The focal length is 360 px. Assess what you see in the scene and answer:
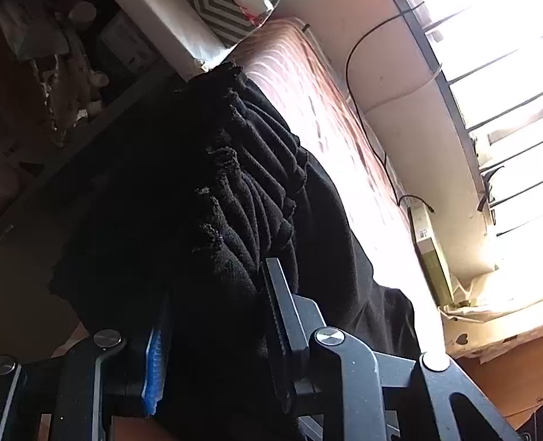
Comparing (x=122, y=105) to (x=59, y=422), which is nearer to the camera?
(x=59, y=422)

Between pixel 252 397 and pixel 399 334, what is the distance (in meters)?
0.319

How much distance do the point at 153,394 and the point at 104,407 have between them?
0.014 m

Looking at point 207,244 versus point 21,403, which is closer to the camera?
point 21,403

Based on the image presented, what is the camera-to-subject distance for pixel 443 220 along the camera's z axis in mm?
957

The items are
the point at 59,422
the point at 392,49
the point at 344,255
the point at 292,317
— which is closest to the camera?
the point at 59,422

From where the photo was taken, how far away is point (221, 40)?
0.981 ft

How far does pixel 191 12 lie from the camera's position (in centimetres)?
27.3

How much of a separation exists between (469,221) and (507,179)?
175 millimetres

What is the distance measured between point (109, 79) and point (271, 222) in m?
0.412

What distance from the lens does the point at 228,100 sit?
0.505 ft

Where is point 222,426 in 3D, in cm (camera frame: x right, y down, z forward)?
(-1.6, 8.0, 11.9)

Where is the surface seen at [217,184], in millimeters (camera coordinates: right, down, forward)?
(-19, -13, 124)

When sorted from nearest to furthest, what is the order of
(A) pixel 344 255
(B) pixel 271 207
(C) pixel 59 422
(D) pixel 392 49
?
(C) pixel 59 422
(B) pixel 271 207
(A) pixel 344 255
(D) pixel 392 49

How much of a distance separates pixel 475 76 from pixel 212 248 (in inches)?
33.39

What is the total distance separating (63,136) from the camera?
1.343 ft

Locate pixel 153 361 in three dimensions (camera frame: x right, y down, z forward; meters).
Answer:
(-0.028, 0.036, 0.079)

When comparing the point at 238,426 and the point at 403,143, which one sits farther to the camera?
the point at 403,143

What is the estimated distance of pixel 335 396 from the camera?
71 millimetres

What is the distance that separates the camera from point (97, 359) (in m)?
0.072

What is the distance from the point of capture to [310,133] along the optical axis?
0.384m

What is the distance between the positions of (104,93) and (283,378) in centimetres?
47.4

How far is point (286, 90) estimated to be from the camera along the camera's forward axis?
0.369 metres
